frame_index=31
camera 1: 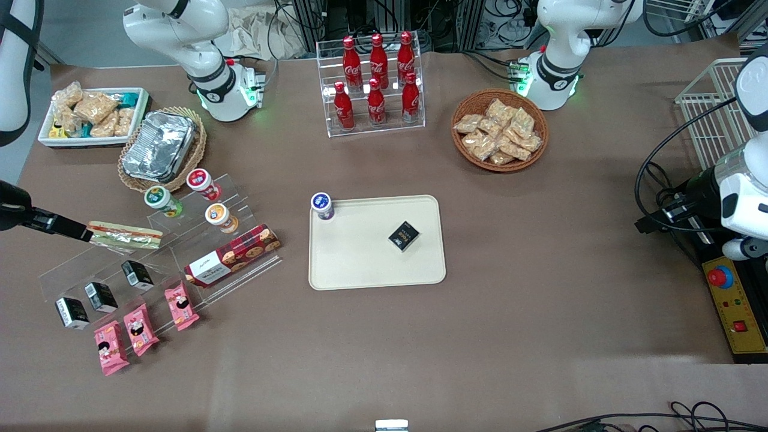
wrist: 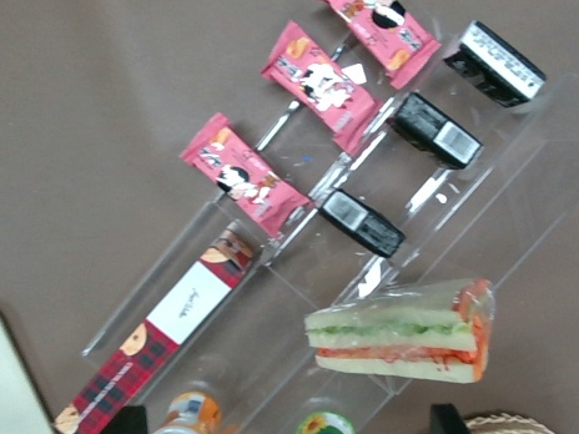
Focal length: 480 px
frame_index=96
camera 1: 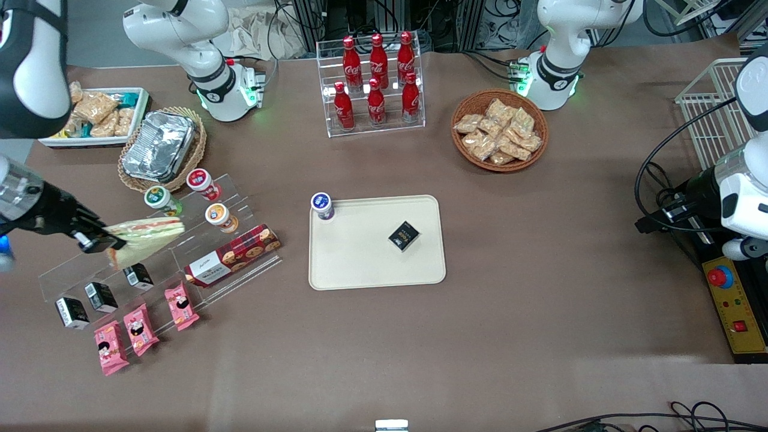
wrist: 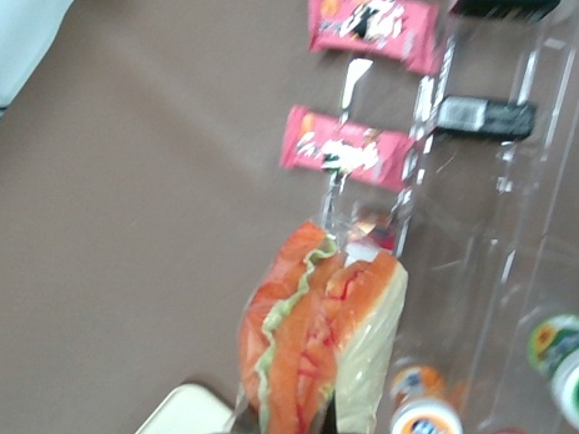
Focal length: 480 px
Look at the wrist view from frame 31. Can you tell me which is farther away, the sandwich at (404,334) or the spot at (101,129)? The spot at (101,129), by depth.
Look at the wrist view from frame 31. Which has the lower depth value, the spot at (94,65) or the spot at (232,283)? That's the spot at (232,283).
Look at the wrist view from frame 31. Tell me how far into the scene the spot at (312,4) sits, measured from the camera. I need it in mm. Around 513mm.
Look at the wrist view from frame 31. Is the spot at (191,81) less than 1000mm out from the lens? Yes
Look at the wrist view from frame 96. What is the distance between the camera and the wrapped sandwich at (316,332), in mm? 139mm or so.
